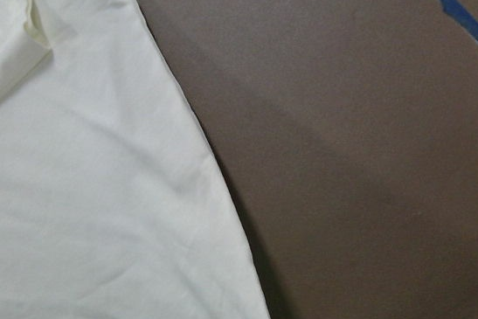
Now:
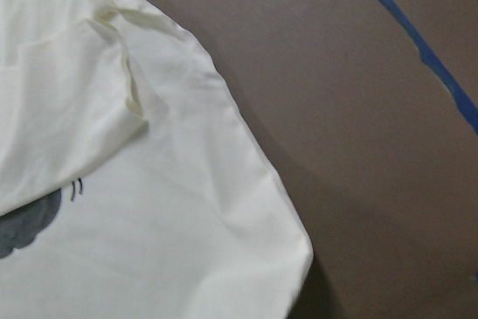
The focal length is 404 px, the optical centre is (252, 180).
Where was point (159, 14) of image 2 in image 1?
out of view
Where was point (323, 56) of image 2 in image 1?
out of view
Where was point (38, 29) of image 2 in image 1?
out of view
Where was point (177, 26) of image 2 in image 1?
out of view
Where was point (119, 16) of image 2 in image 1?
out of view
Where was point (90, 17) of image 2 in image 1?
out of view
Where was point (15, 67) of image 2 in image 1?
out of view
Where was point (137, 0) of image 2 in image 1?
out of view
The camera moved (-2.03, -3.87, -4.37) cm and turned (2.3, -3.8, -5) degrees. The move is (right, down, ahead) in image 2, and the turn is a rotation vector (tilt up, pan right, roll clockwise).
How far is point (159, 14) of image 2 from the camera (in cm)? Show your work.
In image 1: out of view, so can't triangulate
Depth by eye ≈ 35.0 cm
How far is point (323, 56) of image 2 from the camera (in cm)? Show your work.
In image 1: out of view, so can't triangulate
Depth by eye ≈ 30.9 cm
